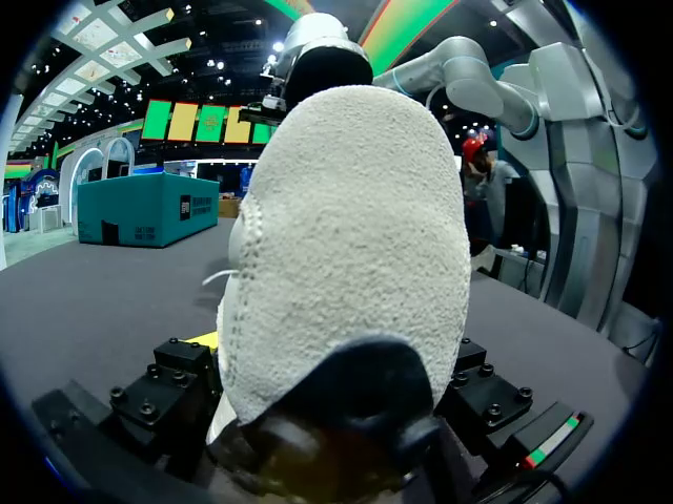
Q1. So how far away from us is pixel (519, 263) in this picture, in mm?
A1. 813 mm.

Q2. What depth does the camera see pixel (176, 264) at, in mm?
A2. 266 mm.

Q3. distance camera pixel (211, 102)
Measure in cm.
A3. 386.8 cm.

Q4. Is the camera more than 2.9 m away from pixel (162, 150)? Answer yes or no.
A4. Yes.

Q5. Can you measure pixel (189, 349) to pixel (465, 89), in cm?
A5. 56.8 cm.

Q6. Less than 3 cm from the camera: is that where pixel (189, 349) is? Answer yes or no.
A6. No.

